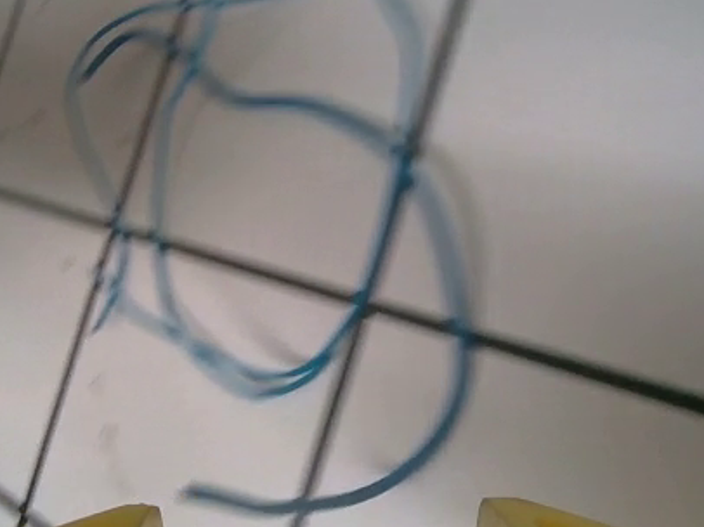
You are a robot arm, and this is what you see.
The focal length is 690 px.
- Distance of the spot at pixel (621, 70) from the lens? Answer in a sentence.
- From where the picture was taken, the spot at pixel (621, 70) is about 15.6 cm away.
- Estimate depth: the spot at pixel (219, 364). Answer in a sentence.
- The spot at pixel (219, 364) has a depth from the camera of 19.1 cm.
- I'd like the distance from the camera to the spot at pixel (139, 200). Answer in a sentence.
- The depth of the spot at pixel (139, 200) is 22.1 cm.
- Camera-to-spot at pixel (626, 87) range? Answer in a sentence.
- Looking through the camera, the spot at pixel (626, 87) is about 15.5 cm away.
- how far past the spot at pixel (332, 51) is the spot at pixel (122, 165), depth-wise
Answer in a sentence.
- Depth-wise, the spot at pixel (122, 165) exceeds the spot at pixel (332, 51) by 3.3 cm.
- How far off is the spot at pixel (498, 155) from whoever took this picture? Answer in a sentence.
- The spot at pixel (498, 155) appears at a camera distance of 16.6 cm.
- Determine the distance from the spot at pixel (219, 364) to the spot at pixel (332, 51). Answer in a sentence.
- A straight line from the spot at pixel (219, 364) to the spot at pixel (332, 51) would be 9.4 cm long.
